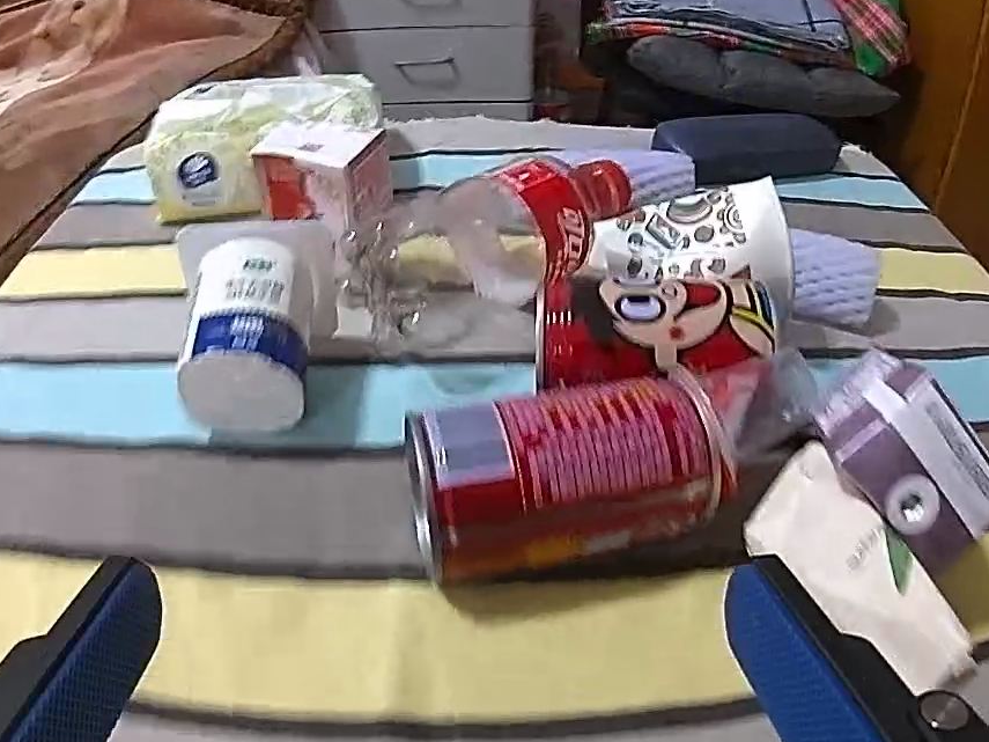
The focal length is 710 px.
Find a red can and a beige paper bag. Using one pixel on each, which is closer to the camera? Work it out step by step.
Red can: pixel (572, 475), depth ≈ 18.3 cm
Beige paper bag: pixel (861, 579), depth ≈ 15.4 cm
Comparison: 15.4 < 18.3
Answer: beige paper bag
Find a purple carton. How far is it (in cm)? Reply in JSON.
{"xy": [913, 463], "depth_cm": 15.5}
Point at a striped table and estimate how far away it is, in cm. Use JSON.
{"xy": [340, 637], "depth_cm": 19.0}
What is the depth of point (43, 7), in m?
0.94
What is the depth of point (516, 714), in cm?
17.1
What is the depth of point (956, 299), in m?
0.32
